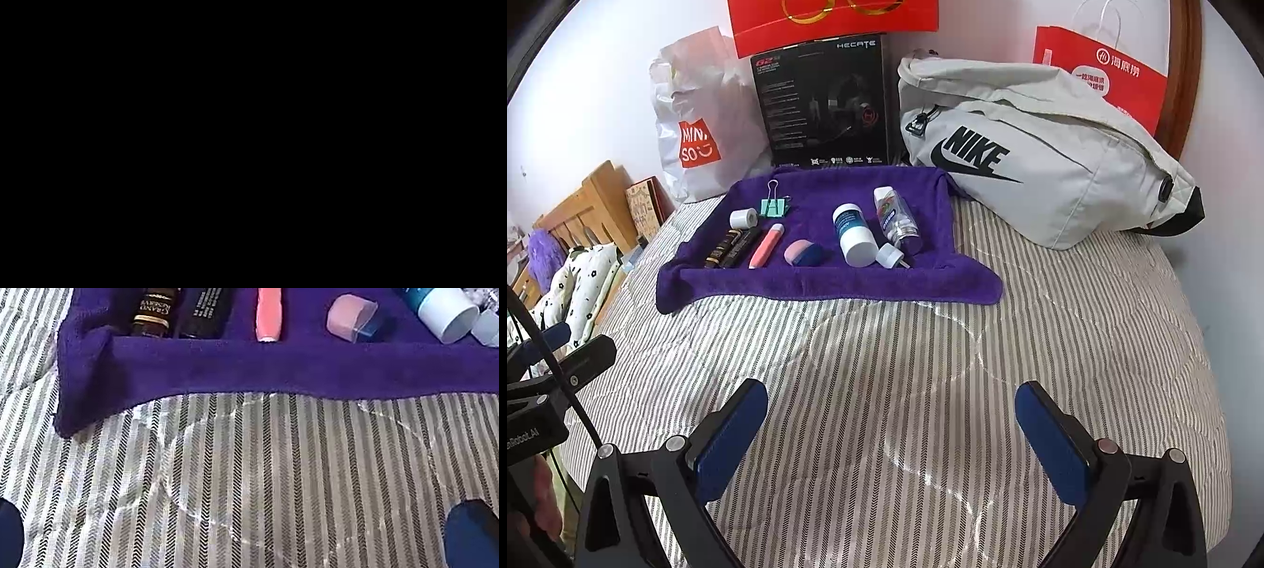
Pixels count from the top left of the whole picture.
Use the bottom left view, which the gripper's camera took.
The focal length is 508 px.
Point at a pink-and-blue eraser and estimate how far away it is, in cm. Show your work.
Position in the image: (353, 315)
Opposite edges: (329, 310), (380, 328)
Span in pixels = sqrt((380 - 329)^2 + (328 - 310)^2) = 54 px
Physical span: about 3.5 cm
Distance from the camera = focal length * physical span / span in pixels = 508 * 3.5 / 54 = 32.9 cm
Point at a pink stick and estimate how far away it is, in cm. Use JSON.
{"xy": [269, 301], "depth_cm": 32.9}
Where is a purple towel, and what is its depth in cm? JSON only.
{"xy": [325, 363], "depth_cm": 27.8}
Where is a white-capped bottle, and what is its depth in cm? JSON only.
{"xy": [427, 289], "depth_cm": 32.0}
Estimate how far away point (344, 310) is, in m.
0.319
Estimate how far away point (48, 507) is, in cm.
24.2
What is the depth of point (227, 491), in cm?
25.5
